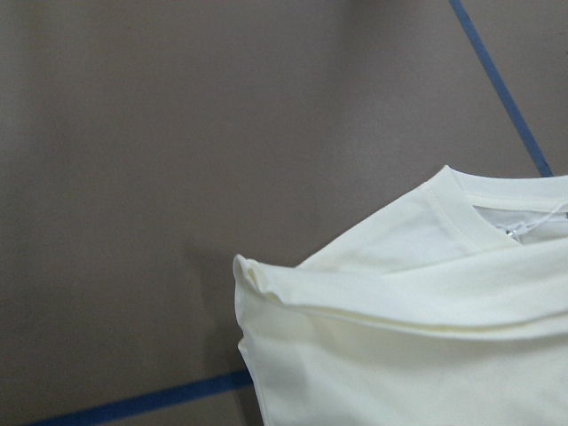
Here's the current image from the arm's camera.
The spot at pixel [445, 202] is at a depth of 28.4 cm.
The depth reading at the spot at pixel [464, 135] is 30.8 cm.
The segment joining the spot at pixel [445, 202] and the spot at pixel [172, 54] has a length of 23.6 cm.
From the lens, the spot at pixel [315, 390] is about 23.5 cm away.
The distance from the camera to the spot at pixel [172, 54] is 32.7 cm.
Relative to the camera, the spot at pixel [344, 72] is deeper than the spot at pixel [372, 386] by 8.6 cm.
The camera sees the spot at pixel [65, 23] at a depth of 33.4 cm.
